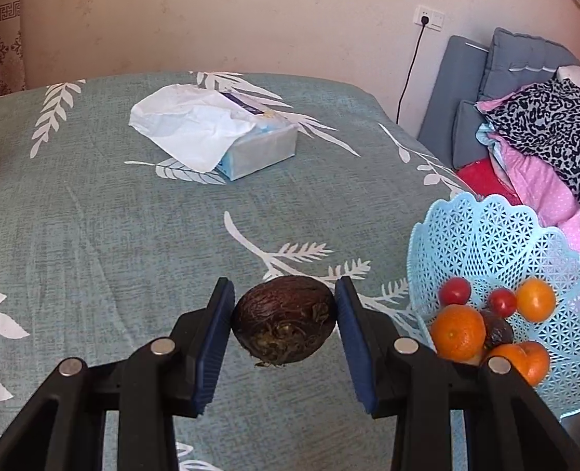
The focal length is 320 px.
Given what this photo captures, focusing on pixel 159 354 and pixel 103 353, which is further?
pixel 103 353

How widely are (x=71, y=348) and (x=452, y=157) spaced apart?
1.558 meters

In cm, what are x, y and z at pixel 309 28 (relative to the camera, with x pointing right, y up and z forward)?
(7.3, 71.9, 94.7)

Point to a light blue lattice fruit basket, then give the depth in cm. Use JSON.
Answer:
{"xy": [495, 235], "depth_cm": 27.1}

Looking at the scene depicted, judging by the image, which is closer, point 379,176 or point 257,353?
point 257,353

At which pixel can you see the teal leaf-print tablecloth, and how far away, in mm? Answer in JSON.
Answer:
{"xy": [79, 266], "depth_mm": 209}

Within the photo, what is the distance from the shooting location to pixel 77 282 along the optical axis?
7.85 inches

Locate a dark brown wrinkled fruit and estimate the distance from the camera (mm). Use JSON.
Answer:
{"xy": [284, 320], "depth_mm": 104}

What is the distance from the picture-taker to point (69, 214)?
0.775 feet

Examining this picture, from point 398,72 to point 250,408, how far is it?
1.403 metres

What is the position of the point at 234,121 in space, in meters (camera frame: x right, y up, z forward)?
(-0.051, 0.105, 0.279)

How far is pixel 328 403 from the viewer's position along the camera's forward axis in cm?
18.1

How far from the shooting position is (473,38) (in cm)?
118.2

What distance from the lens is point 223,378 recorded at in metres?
0.182

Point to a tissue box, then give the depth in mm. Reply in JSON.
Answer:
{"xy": [231, 134], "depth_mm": 278}

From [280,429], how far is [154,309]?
115 millimetres

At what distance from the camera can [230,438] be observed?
15.6 cm

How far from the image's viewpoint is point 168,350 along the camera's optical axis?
73 millimetres

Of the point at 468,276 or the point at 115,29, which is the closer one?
the point at 468,276

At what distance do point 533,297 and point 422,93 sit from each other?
1.399 meters

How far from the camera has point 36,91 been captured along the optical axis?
33.4 centimetres
